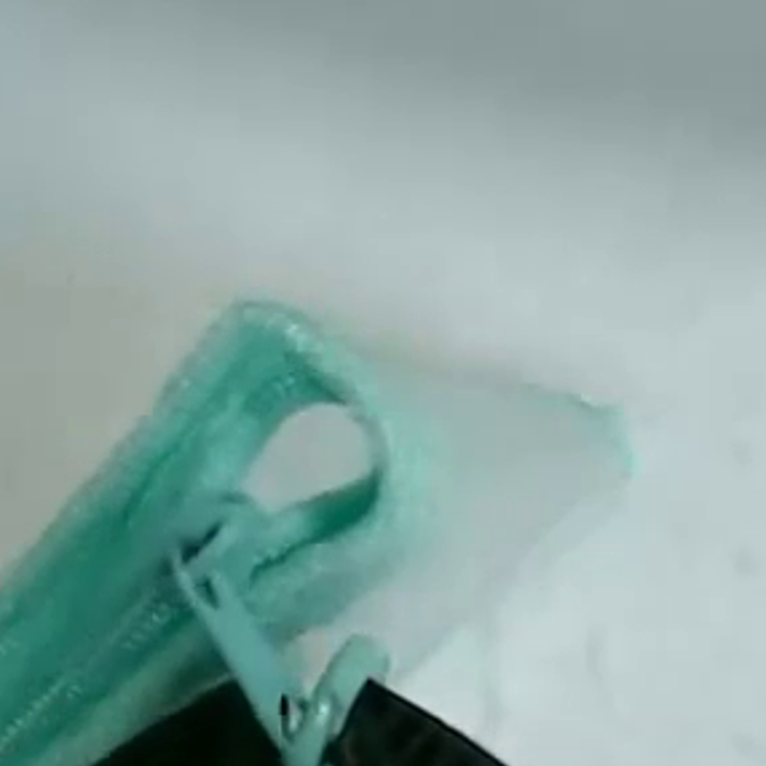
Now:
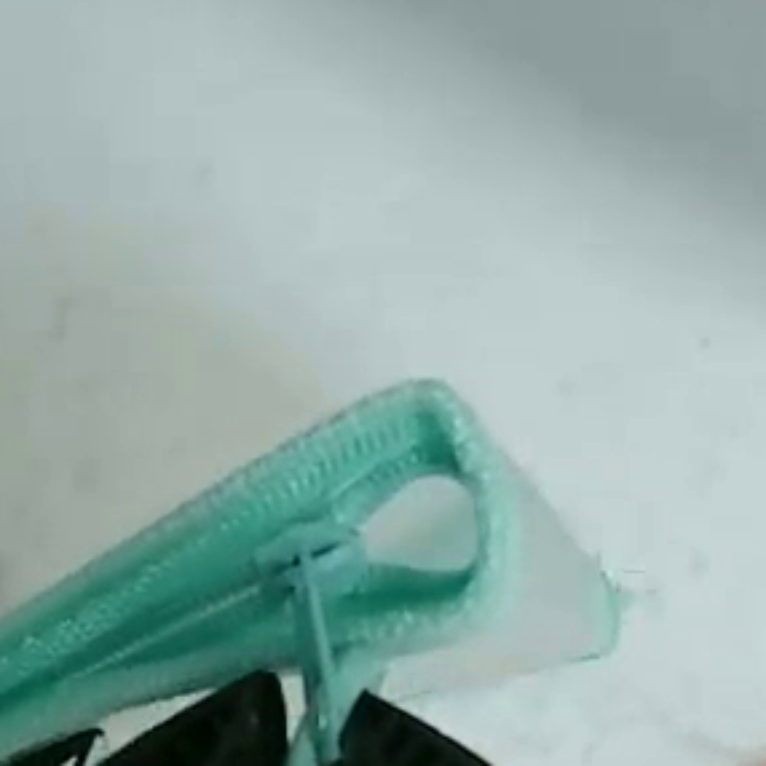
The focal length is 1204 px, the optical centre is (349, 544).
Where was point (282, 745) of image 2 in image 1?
on the gripper
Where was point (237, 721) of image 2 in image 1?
on the gripper
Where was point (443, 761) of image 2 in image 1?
on the gripper
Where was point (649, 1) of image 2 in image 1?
out of view
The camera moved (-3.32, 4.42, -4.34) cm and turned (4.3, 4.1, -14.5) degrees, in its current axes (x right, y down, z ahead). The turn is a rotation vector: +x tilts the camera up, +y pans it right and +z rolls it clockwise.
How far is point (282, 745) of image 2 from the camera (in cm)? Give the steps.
Same point in image 1: it moves with the camera, so can't triangulate
Estimated depth ~ 14.0 cm
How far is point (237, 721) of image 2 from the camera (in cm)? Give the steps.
Same point in image 1: it moves with the camera, so can't triangulate
Estimated depth ~ 13.3 cm
